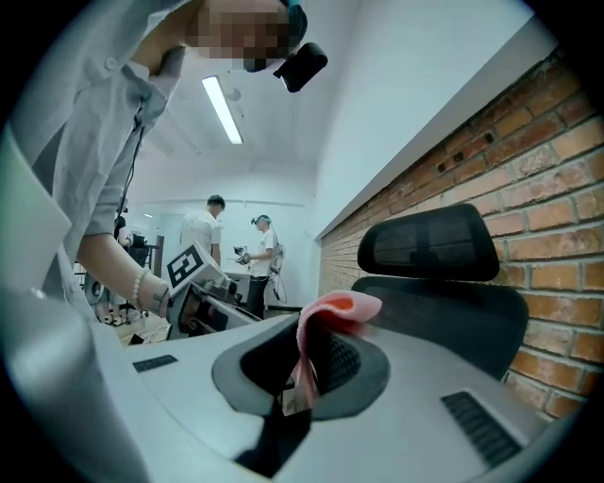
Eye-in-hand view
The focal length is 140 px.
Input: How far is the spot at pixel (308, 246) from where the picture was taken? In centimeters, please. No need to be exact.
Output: Around 300 centimeters.
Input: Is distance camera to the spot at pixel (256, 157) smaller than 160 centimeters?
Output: No.
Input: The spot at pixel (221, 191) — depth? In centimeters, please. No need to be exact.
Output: Around 302 centimeters.
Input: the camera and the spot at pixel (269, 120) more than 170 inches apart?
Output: No.
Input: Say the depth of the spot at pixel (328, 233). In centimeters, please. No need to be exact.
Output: Around 214 centimeters.
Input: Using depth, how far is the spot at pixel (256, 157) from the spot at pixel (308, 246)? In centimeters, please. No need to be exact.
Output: Around 247 centimeters.
